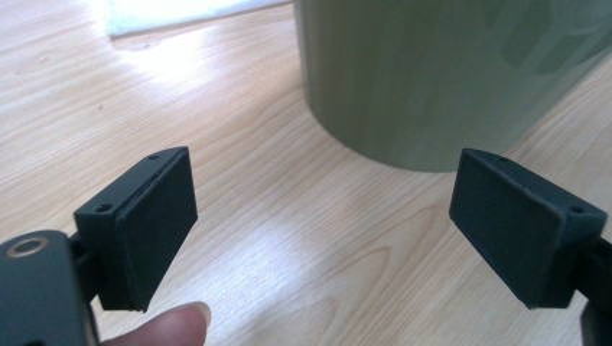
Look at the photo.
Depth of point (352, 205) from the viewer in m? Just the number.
0.179

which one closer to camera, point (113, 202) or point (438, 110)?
point (113, 202)

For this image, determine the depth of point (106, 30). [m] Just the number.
0.285

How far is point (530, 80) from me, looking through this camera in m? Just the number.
0.132

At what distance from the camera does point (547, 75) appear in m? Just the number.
0.132

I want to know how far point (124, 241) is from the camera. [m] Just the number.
0.065

